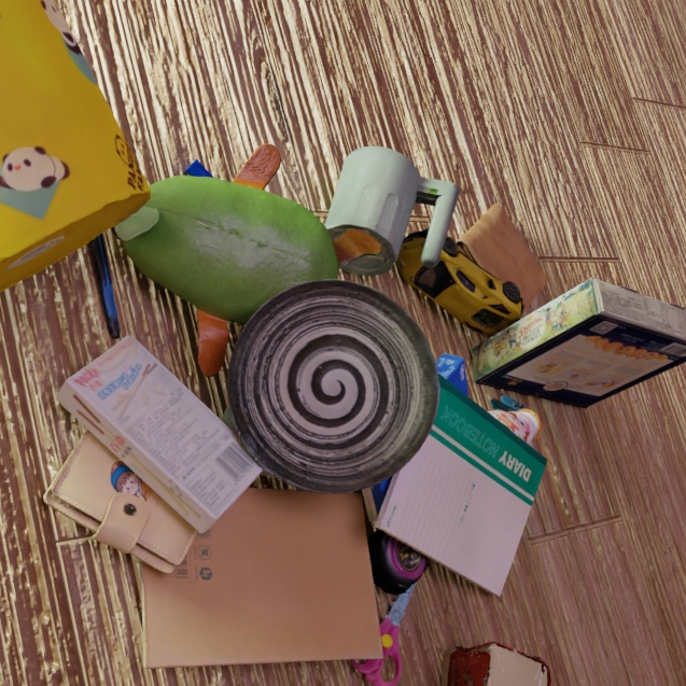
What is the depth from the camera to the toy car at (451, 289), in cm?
104.5
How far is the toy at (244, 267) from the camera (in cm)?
86.8
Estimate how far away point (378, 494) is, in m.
0.892
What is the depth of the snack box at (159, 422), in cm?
78.1
